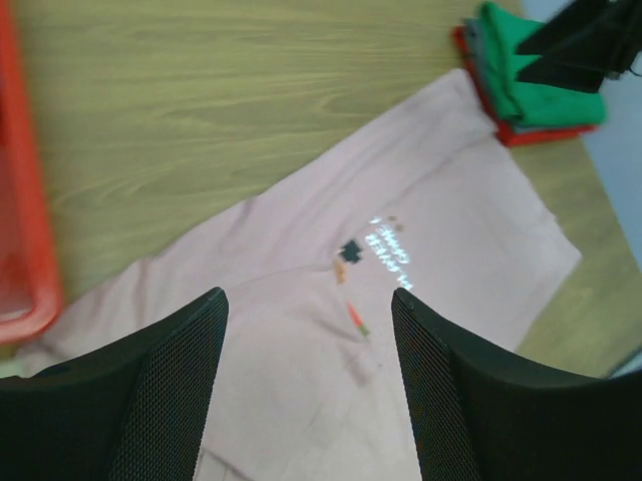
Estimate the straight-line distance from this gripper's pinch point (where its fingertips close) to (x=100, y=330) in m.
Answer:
0.234

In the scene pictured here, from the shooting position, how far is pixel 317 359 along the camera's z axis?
1.262 feet

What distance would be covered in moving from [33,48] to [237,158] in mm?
203

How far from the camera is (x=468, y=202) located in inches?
21.66

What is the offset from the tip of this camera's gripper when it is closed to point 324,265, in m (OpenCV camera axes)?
(0.007, 0.002, 0.269)

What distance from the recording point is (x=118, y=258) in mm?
338

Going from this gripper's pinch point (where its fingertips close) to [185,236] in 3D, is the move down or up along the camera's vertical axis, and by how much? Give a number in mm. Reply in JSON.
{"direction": "up", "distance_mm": 27}

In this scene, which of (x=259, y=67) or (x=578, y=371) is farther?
(x=578, y=371)

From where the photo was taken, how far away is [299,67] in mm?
486

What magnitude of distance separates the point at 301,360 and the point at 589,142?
723mm

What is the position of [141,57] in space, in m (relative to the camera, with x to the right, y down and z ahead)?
(-0.186, -0.192, 0.397)

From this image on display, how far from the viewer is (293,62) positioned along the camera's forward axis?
1.585ft

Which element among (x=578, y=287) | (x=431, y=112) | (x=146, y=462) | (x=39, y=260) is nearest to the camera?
(x=146, y=462)

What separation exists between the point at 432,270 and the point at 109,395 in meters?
0.453

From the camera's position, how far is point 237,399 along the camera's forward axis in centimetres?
34.1

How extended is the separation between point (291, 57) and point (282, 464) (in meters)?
0.449

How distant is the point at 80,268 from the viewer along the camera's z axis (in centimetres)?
32.3

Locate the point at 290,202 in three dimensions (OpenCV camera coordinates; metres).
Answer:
(-0.035, -0.045, 0.420)

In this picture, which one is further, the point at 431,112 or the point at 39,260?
the point at 431,112

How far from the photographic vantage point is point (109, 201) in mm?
347

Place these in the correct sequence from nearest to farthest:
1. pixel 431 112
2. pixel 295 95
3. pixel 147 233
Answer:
pixel 147 233 → pixel 295 95 → pixel 431 112

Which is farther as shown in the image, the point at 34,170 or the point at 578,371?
the point at 578,371

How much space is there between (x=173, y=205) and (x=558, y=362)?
542mm

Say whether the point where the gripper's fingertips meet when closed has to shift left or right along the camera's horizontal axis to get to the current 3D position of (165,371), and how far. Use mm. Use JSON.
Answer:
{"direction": "left", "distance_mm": 31}

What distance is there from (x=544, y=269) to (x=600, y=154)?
326 mm

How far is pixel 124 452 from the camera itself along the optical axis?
0.073 m

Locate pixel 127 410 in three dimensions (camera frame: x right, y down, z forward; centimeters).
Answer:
(-3.7, 3.2, 7.4)
